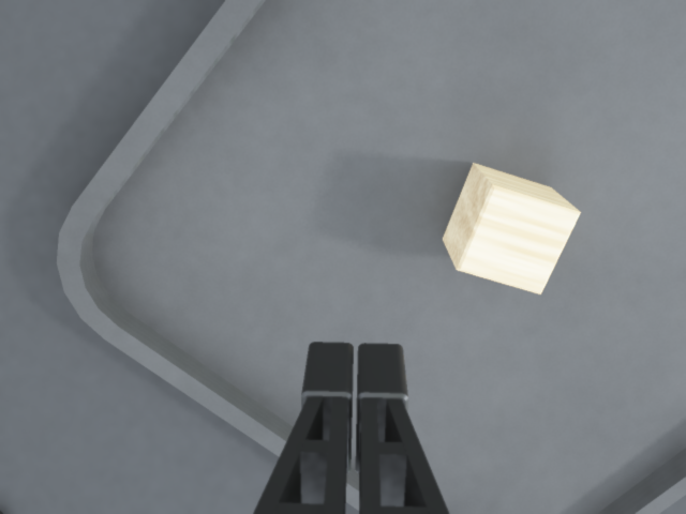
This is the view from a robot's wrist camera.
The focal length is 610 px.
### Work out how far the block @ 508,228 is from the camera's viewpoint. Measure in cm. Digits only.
17.7

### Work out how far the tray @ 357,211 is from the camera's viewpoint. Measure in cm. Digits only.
20.4

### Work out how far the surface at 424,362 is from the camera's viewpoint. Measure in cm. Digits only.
22.7

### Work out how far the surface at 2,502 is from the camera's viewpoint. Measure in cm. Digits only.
25.5

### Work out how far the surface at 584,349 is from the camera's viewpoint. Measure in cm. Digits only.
22.5

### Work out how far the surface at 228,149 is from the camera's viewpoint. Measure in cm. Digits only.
19.6

